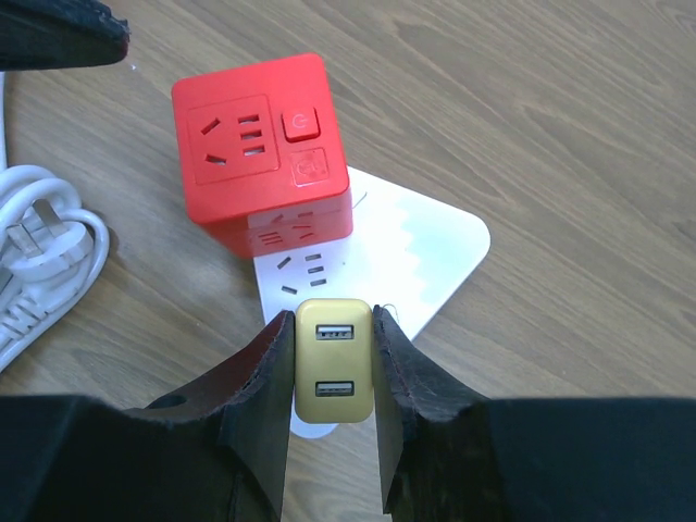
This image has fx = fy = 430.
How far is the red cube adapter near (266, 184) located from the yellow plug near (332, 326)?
approximately 5.6 centimetres
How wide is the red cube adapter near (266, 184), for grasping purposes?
approximately 5.8 centimetres
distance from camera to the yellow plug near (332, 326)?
approximately 14.0 centimetres
